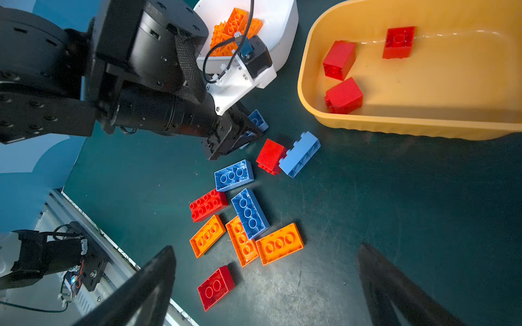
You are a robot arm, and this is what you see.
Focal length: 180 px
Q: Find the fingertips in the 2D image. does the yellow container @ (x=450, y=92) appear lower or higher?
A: Higher.
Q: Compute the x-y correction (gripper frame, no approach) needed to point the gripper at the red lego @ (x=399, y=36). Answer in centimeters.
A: 19.7 centimeters to the right; 11.4 centimeters up.
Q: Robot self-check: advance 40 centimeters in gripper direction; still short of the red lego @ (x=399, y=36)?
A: Nope.
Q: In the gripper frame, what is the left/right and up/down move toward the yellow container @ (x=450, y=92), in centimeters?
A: 24.3 centimeters to the right; 5.2 centimeters up.
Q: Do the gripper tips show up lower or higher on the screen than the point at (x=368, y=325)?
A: Higher.
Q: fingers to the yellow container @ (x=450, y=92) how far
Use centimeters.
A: 30.9 centimeters.
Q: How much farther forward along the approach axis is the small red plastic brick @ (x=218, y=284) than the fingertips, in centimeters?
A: 10.4 centimeters.
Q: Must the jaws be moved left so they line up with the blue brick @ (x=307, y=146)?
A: Nope.
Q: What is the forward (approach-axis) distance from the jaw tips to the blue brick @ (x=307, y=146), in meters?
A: 0.178 meters.
